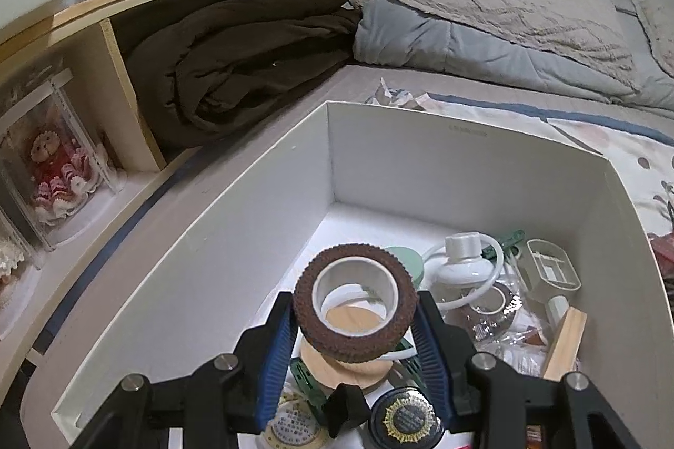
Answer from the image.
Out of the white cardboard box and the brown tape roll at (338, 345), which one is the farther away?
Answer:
When the white cardboard box and the brown tape roll at (338, 345) are compared by camera distance, the farther is the white cardboard box.
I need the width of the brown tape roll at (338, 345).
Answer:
The span of the brown tape roll at (338, 345) from edge to edge is 4 centimeters.
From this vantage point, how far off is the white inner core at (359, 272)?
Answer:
The z-distance from the camera to the white inner core at (359, 272) is 12 centimeters.
